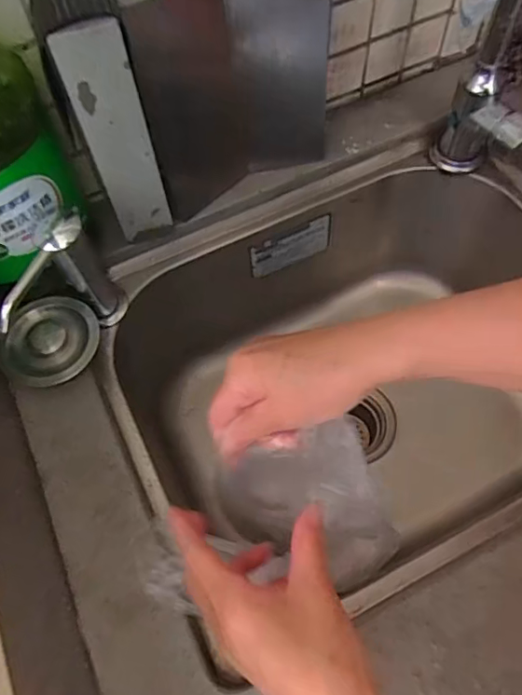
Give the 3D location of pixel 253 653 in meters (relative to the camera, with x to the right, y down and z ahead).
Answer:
(-0.004, 0.152, 0.263)

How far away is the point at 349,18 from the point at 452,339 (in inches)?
15.13

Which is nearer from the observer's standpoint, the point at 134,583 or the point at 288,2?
the point at 134,583

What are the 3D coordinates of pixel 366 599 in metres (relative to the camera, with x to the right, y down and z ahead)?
(0.075, 0.179, 0.379)

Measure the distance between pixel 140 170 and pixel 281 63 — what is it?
0.166 m

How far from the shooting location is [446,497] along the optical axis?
0.651 m

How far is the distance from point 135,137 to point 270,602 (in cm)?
33.6

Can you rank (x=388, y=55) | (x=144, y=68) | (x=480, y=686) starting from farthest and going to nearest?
(x=388, y=55)
(x=144, y=68)
(x=480, y=686)

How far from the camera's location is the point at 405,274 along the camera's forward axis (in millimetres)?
696

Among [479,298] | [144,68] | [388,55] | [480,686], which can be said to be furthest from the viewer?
[388,55]

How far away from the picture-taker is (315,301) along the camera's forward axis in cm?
70.2

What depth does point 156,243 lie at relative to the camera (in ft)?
1.690

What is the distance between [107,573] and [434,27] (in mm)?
614

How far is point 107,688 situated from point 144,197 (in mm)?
368

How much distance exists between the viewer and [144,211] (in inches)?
18.52

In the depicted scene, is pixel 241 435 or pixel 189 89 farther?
pixel 189 89

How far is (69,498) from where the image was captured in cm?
39.1

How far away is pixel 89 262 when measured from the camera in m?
0.472

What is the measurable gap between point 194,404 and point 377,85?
424 millimetres

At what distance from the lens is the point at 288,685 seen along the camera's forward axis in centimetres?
25.1

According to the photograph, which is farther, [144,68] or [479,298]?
[144,68]

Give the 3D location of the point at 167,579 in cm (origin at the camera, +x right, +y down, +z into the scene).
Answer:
(-6.3, 15.6, 35.4)

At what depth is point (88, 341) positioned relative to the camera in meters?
0.451
